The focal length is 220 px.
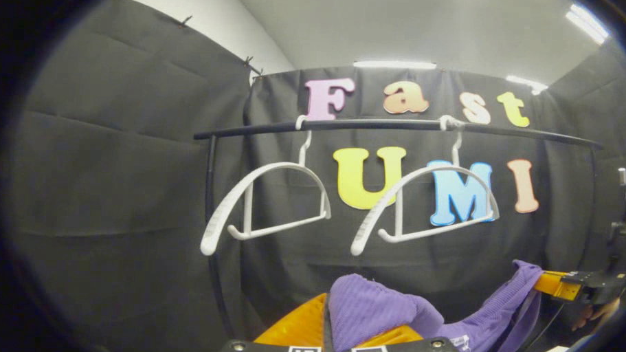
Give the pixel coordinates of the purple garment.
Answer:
(373, 308)

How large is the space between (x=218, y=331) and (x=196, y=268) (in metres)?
0.427

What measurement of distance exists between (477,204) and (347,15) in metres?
2.378

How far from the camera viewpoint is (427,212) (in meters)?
0.795

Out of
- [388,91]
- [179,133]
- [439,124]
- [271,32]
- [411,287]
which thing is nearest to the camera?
[439,124]

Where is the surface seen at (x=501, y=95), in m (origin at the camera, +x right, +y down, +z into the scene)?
(0.933, -0.475, 0.728)

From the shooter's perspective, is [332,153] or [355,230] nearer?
[355,230]

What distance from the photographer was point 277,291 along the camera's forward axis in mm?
846

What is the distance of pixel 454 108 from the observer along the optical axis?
2.886 feet

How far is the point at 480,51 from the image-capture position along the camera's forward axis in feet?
5.096

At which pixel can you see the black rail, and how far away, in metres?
(373, 126), 0.343 metres

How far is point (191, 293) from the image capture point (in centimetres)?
73.6

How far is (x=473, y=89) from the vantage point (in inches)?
32.79

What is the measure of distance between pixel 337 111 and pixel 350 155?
30.6 cm

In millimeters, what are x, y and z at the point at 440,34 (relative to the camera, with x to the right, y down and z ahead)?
(1332, -1783, 1596)

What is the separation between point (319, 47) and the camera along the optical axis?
242.9cm

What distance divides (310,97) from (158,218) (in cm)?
104.2

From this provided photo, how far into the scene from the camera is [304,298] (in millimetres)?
793

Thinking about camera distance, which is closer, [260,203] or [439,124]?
[439,124]
